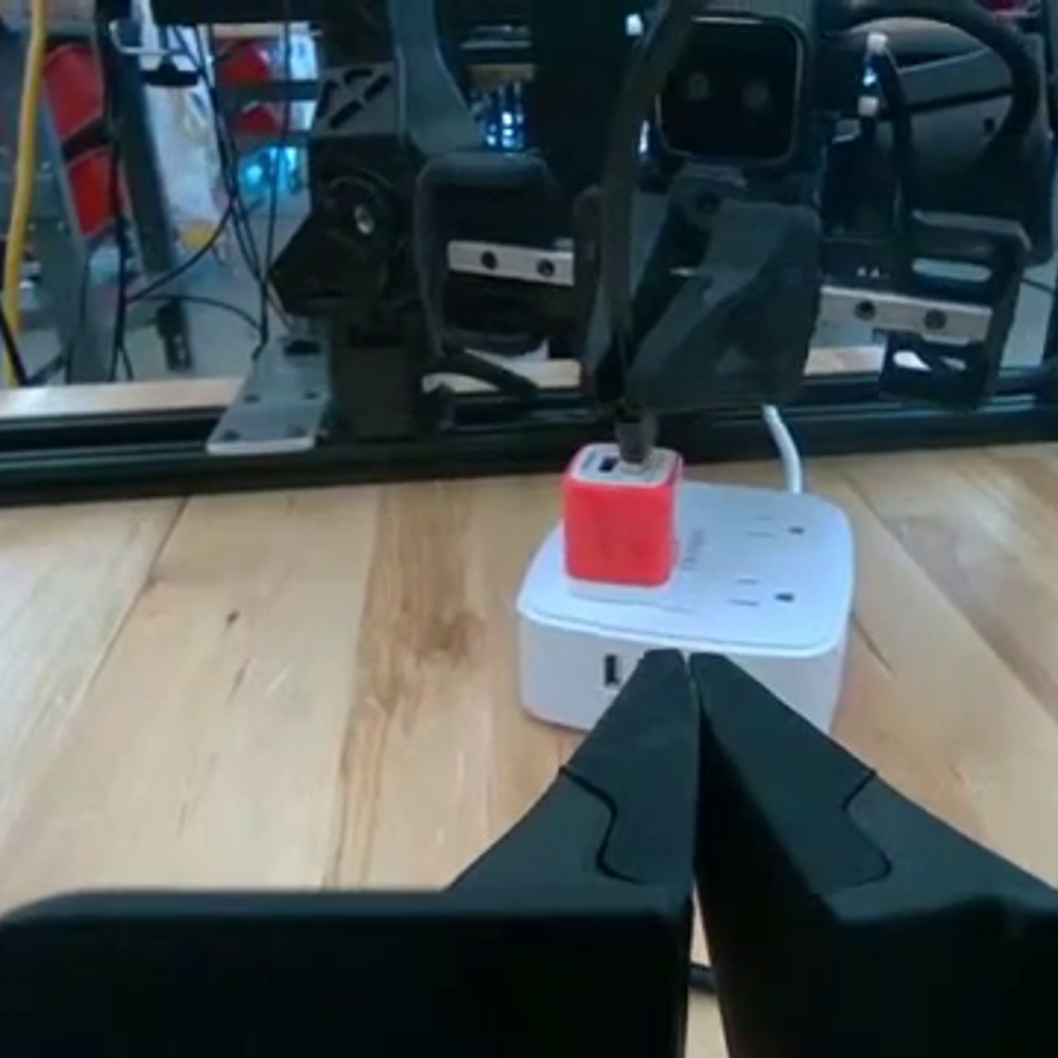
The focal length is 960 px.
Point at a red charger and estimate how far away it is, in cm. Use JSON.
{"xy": [621, 527], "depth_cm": 27.2}
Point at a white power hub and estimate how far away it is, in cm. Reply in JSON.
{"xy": [692, 601], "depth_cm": 27.5}
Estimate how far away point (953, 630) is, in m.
0.34
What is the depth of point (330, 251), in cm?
41.4
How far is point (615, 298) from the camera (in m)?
0.25
